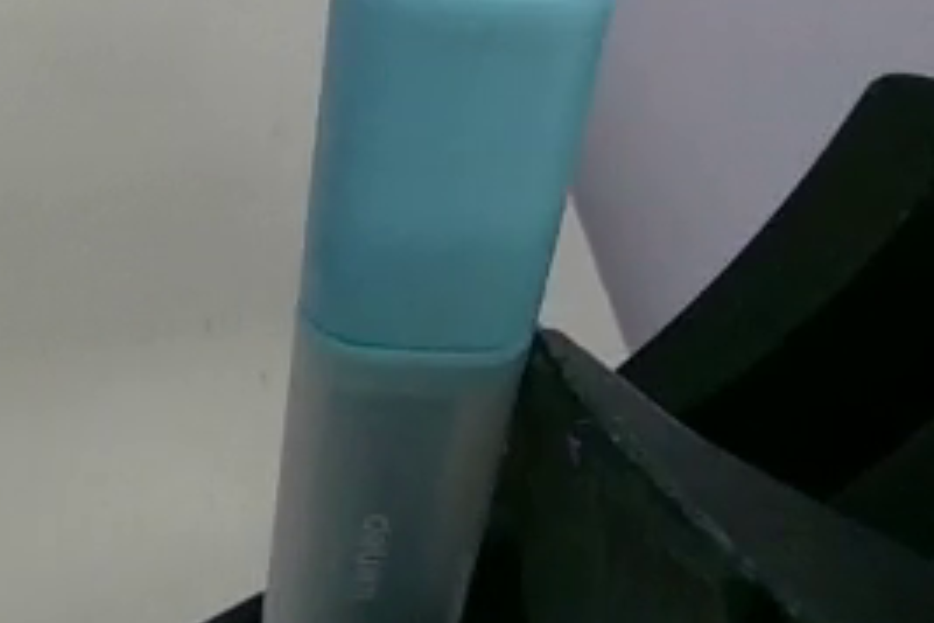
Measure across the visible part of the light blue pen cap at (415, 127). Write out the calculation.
Physical size ≈ 2.3 cm
Endpoints: (321, 118), (579, 145)
Size in pixels = √((579 − 321)² + (145 − 118)²) = 259 px
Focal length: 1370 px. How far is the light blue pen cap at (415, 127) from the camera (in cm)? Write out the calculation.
Distance from the camera = focal length × physical size / size in pixels = 1370 × 2.3 / 259 = 12.2 cm
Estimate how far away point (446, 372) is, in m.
0.13
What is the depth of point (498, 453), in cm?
14.8
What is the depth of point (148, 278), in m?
0.61
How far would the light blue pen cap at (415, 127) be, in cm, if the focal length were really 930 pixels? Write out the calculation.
Distance from the camera = focal length × physical size / size in pixels = 930 × 2.3 / 259 = 8.3 cm
